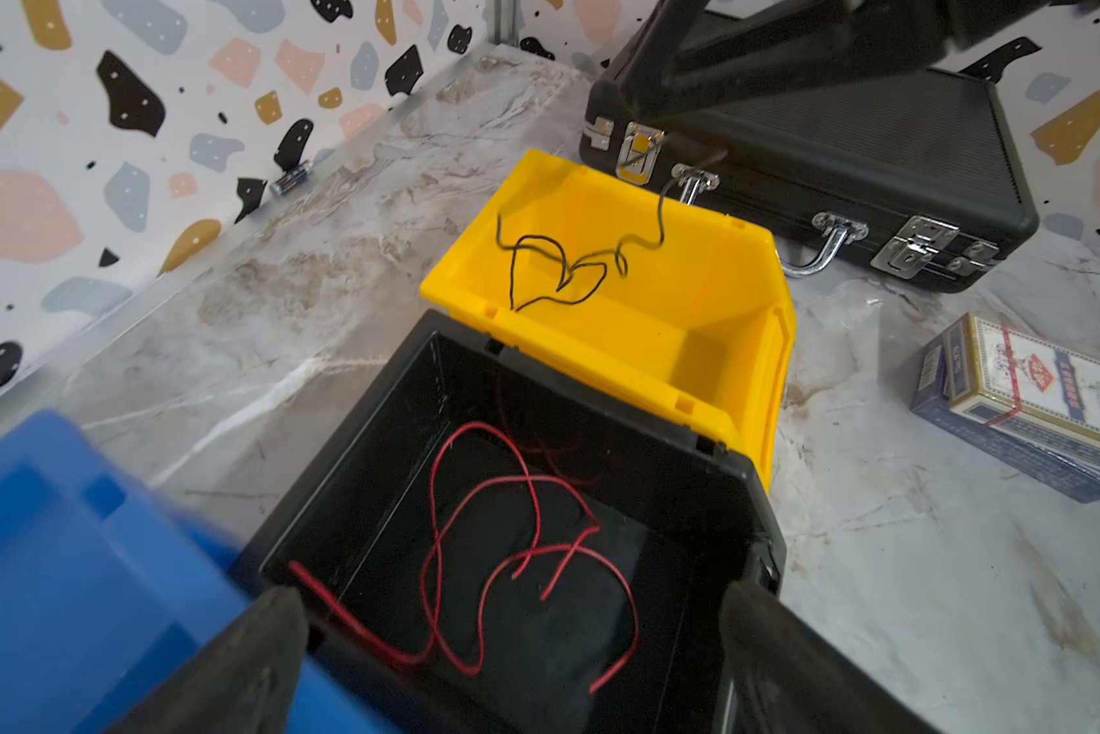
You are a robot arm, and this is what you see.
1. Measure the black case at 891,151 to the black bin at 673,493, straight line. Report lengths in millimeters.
roughly 294 mm
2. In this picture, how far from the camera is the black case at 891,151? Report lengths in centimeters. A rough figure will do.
roughly 30 cm
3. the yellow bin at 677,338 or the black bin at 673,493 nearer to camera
the black bin
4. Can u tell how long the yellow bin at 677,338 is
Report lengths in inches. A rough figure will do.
roughly 7 in
